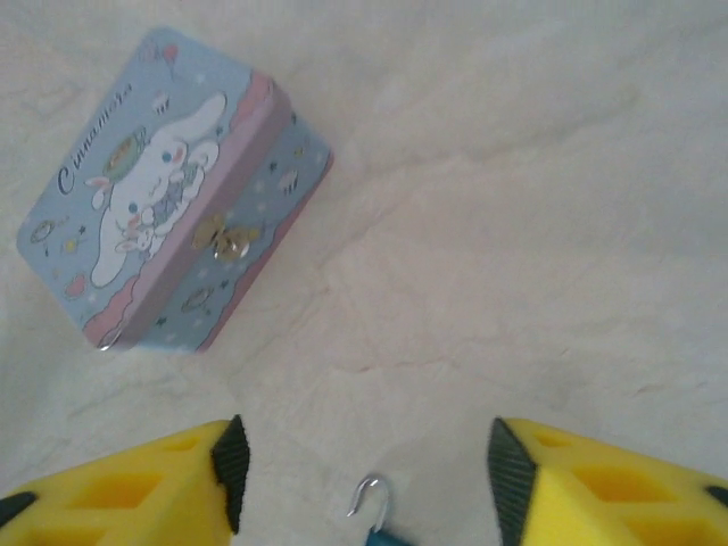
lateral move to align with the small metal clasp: 79 mm to the left
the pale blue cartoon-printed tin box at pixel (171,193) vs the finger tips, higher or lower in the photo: higher
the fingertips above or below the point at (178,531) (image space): above
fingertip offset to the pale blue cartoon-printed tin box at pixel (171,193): 105 mm to the left, 4 mm up, 170 mm forward
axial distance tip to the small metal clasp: 170 mm
